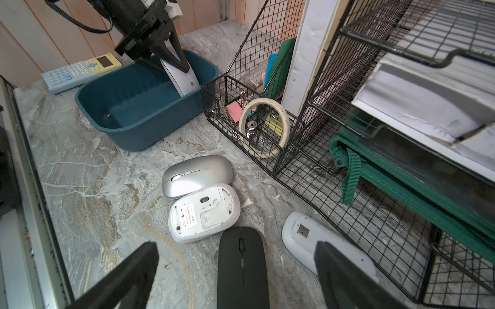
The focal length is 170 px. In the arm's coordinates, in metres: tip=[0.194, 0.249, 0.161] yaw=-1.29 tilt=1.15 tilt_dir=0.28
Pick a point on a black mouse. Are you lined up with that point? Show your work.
Black mouse: pixel (243, 280)
Spot straight below the gripper: (236, 278)
Gap right in the image ≈ 0.007 m
Gap up in the image ≈ -0.002 m
Image right, in the arm's axes = (cos(yaw), sin(yaw)) = (cos(-1.29), sin(-1.29)) = (0.277, -0.961)
Image up, in the arm's axes = (-sin(yaw), cos(yaw)) = (0.961, 0.277)
Move = gap right * image right + gap up * image up = 0.007 * (0.277, -0.961) + (-0.002) * (0.961, 0.277) = (0.000, -0.007) m
Goal = tip + move = (0.194, 0.249) + (0.000, -0.007) = (0.194, 0.242) m
Distance to move = sqrt(0.000^2 + (-0.007)^2) = 0.007 m
Lined up (within 0.02 m)? 0.007 < 0.02, so yes
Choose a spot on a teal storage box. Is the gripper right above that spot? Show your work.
Teal storage box: pixel (131, 103)
Spot straight below the gripper: (236, 278)
Gap right in the image ≈ -0.238 m
Gap up in the image ≈ 0.297 m
Image right, in the arm's axes = (cos(yaw), sin(yaw)) = (cos(-1.29), sin(-1.29)) = (0.277, -0.961)
Image up, in the arm's axes = (-sin(yaw), cos(yaw)) = (0.961, 0.277)
Move = gap right * image right + gap up * image up = -0.238 * (0.277, -0.961) + 0.297 * (0.961, 0.277) = (0.219, 0.311) m
Goal = tip + move = (0.194, 0.249) + (0.219, 0.311) = (0.413, 0.560) m
Distance to move = sqrt(0.219^2 + 0.311^2) = 0.380 m
Lined up (within 0.02 m)? 0.380 >= 0.02, so no
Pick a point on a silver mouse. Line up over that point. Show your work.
Silver mouse: pixel (201, 172)
Spot straight below the gripper: (236, 278)
Gap right in the image ≈ -0.058 m
Gap up in the image ≈ 0.128 m
Image right, in the arm's axes = (cos(yaw), sin(yaw)) = (cos(-1.29), sin(-1.29)) = (0.277, -0.961)
Image up, in the arm's axes = (-sin(yaw), cos(yaw)) = (0.961, 0.277)
Move = gap right * image right + gap up * image up = -0.058 * (0.277, -0.961) + 0.128 * (0.961, 0.277) = (0.107, 0.091) m
Goal = tip + move = (0.194, 0.249) + (0.107, 0.091) = (0.301, 0.340) m
Distance to move = sqrt(0.107^2 + 0.091^2) = 0.140 m
Lined up to begin with (within 0.02 m)? 0.140 >= 0.02, so no
